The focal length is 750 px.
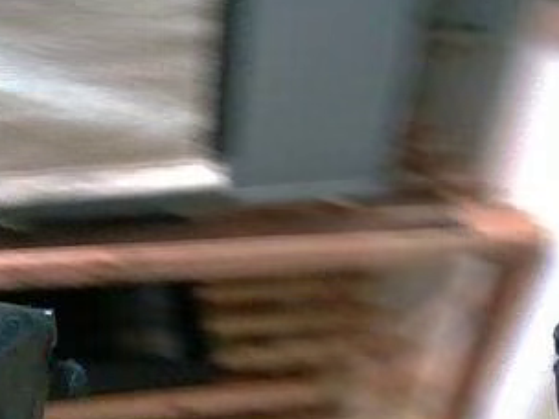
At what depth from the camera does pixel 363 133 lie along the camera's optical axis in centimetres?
37.8

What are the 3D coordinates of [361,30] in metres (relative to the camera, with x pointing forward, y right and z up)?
(0.343, 0.036, 0.080)

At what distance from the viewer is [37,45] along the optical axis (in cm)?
30.3

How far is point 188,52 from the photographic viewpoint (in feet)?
1.058

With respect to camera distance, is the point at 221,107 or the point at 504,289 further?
the point at 504,289

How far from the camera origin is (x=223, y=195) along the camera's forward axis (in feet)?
1.214

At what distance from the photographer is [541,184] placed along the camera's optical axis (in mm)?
416

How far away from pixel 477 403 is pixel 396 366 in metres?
0.063

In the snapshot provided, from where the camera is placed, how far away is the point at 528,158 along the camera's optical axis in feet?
1.356

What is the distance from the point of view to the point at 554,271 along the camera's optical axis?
0.441 m

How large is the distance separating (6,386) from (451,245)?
37.7cm

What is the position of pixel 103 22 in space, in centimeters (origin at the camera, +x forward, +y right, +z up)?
(30.5, -7.1, 7.5)

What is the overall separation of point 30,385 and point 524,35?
0.363m

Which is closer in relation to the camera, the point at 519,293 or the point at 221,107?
the point at 221,107

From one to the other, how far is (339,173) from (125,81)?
0.121 meters

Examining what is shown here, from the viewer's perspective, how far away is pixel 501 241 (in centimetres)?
43.4

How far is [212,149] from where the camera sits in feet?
1.156

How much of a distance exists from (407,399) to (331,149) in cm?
23.3

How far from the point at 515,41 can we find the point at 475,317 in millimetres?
171

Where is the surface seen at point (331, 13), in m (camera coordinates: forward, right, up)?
(0.332, 0.022, 0.084)
